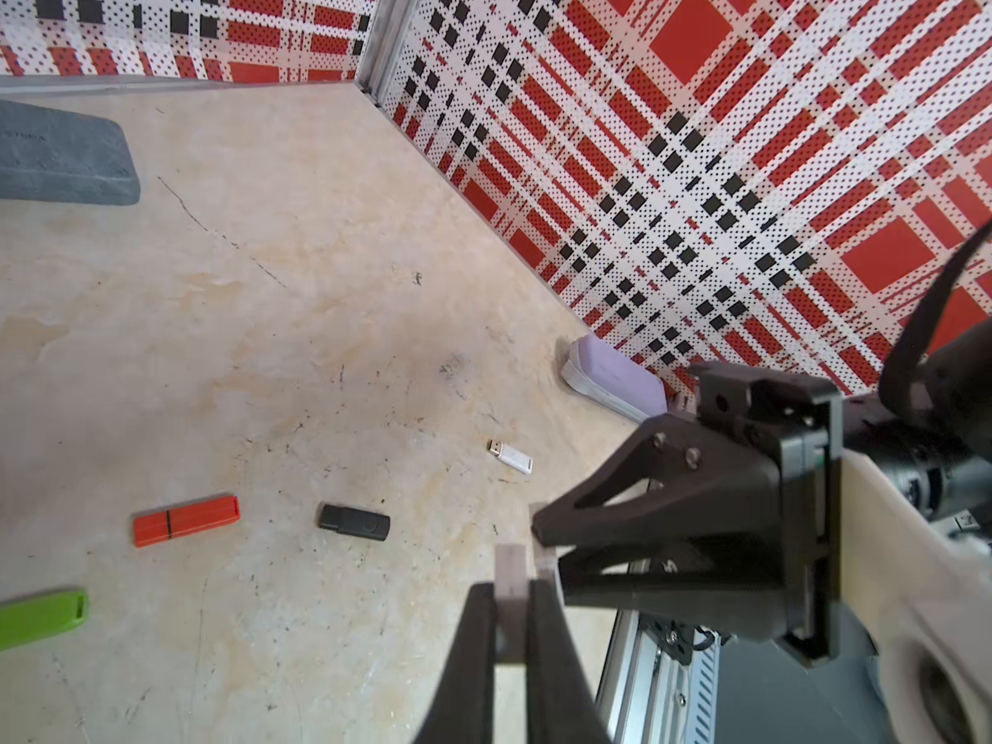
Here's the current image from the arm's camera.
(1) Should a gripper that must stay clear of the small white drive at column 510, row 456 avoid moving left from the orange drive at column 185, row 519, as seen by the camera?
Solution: no
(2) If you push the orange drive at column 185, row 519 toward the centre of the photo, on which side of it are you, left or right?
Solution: left
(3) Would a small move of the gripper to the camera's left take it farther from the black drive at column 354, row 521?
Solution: no
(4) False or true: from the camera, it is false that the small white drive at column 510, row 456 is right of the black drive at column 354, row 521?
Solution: false
